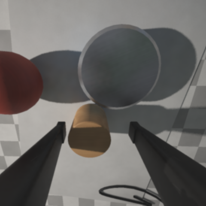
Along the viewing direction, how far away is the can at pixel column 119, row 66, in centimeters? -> 12.1 cm.
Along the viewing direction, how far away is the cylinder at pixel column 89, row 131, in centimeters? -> 12.2 cm.
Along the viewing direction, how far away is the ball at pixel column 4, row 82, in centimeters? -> 9.1 cm.
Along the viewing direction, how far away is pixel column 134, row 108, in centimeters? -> 17.7 cm.
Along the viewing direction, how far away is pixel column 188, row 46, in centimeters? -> 15.4 cm.
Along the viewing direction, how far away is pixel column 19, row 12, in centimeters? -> 12.5 cm.
